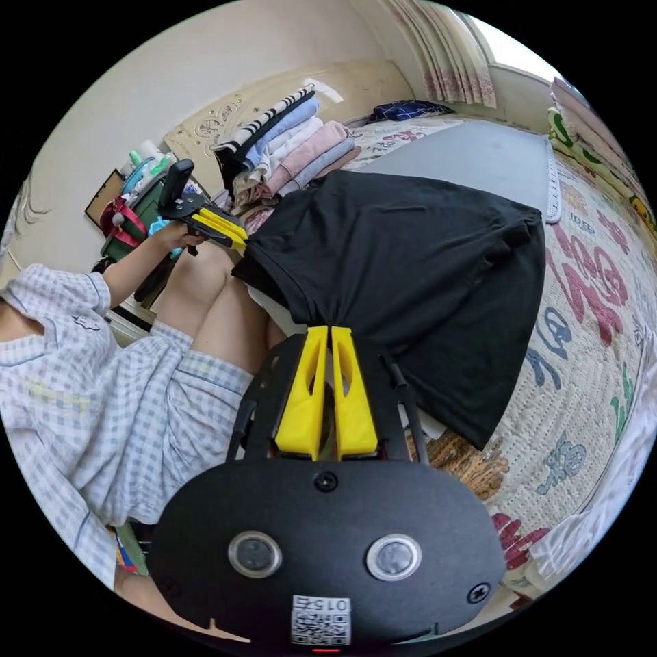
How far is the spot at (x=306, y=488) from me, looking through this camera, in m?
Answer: roughly 0.043 meters
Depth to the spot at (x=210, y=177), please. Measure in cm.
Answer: roughly 113.7 centimeters
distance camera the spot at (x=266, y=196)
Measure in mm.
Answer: roughly 683 millimeters
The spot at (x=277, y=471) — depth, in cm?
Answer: roughly 4.6 centimeters
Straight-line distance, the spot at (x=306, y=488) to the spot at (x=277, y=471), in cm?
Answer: roughly 1.0 centimeters
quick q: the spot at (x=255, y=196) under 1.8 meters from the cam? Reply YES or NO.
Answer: YES
